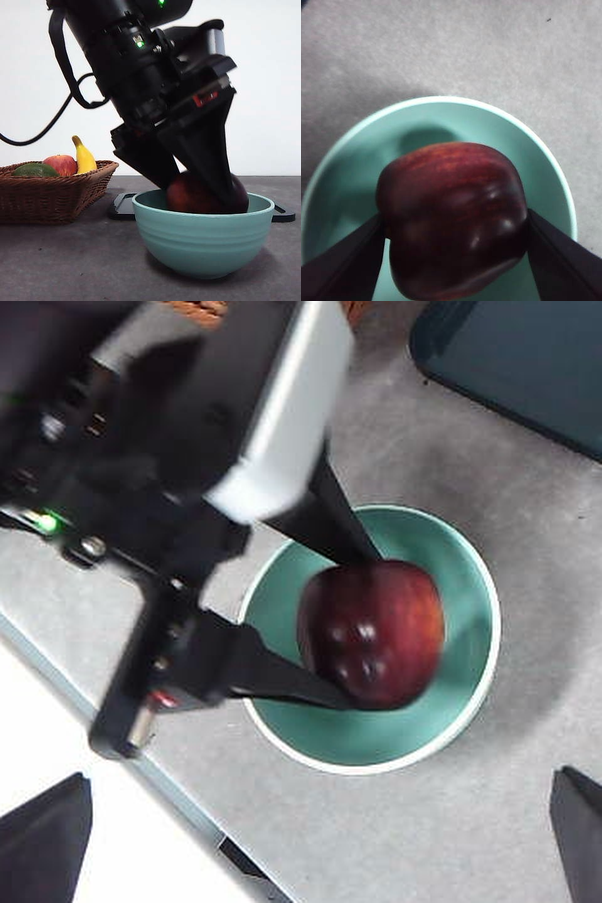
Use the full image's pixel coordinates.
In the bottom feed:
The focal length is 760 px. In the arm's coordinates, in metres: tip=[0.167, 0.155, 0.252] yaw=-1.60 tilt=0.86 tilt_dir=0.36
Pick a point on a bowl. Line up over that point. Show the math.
Bowl: at (461, 583)
Where the gripper would land: (539, 887)
Gap right in the image ≈ -0.014 m
Gap up in the image ≈ 0.123 m
Image right, in the arm's axes = (cos(yaw), sin(yaw)) = (cos(-1.60), sin(-1.60)) = (-0.029, -1.000)
Image up, in the arm's axes = (-sin(yaw), cos(yaw)) = (1.000, -0.029)
Move = gap right × image right + gap up × image up = -0.014 × (-0.029, -1.000) + 0.123 × (1.000, -0.029) = (0.123, 0.010) m
New position = tip + move = (0.167, 0.155) + (0.123, 0.010) = (0.290, 0.165) m
Distance to move = √(0.123² + 0.010²) = 0.123 m
Lined up to begin with (within 0.02 m)? 0.123 ≥ 0.02, so no
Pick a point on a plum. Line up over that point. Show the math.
Plum: at (371, 634)
Where the gripper would land: (539, 887)
Gap right in the image ≈ -0.037 m
Gap up in the image ≈ 0.082 m
Image right, in the arm's axes = (cos(yaw), sin(yaw)) = (cos(-1.60), sin(-1.60)) = (-0.029, -1.000)
Image up, in the arm's axes = (-sin(yaw), cos(yaw)) = (1.000, -0.029)
Move = gap right × image right + gap up × image up = -0.037 × (-0.029, -1.000) + 0.082 × (1.000, -0.029) = (0.083, 0.035) m
New position = tip + move = (0.167, 0.155) + (0.083, 0.035) = (0.250, 0.190) m
Distance to move = √(0.083² + 0.035²) = 0.090 m
Lined up to begin with (within 0.02 m)? 0.090 ≥ 0.02, so no
